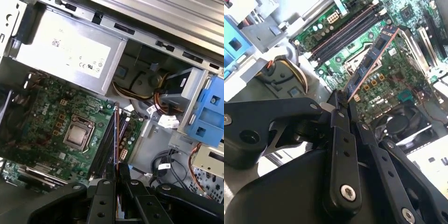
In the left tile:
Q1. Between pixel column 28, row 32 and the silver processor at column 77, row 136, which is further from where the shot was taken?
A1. The silver processor at column 77, row 136

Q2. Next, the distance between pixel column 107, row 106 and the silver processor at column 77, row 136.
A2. 90 millimetres

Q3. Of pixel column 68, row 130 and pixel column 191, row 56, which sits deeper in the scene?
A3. Pixel column 68, row 130

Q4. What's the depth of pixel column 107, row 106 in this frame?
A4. 386 millimetres

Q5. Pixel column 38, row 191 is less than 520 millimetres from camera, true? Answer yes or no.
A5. Yes

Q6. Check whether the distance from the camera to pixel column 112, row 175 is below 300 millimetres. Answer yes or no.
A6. Yes

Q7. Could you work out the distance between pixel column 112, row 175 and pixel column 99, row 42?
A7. 173 millimetres

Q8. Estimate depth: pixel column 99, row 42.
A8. 240 millimetres

